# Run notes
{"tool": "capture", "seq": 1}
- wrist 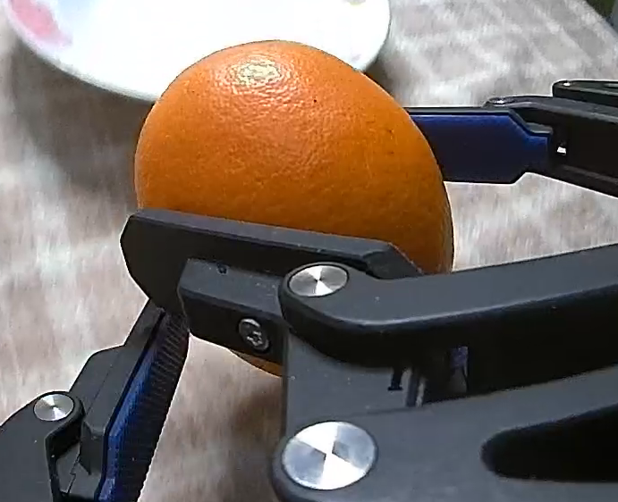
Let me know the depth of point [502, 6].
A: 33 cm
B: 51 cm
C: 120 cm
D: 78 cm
A: 33 cm
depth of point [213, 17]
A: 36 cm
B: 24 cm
B: 24 cm
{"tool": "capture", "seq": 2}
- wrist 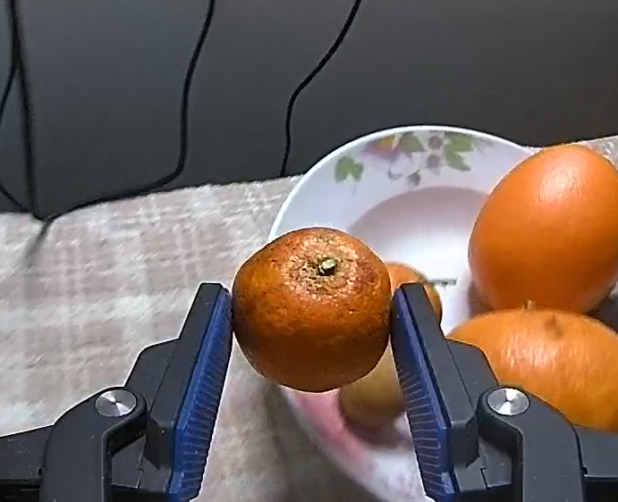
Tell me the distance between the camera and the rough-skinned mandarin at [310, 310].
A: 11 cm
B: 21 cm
A: 11 cm
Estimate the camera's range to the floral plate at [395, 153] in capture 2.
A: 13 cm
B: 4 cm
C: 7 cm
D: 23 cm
D: 23 cm
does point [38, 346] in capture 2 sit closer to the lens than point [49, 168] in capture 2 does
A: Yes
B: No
A: Yes
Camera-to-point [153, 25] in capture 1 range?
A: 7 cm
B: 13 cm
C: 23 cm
C: 23 cm
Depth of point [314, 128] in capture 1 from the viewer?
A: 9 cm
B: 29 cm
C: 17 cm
A: 9 cm
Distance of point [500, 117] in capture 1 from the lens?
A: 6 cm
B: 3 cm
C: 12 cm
C: 12 cm
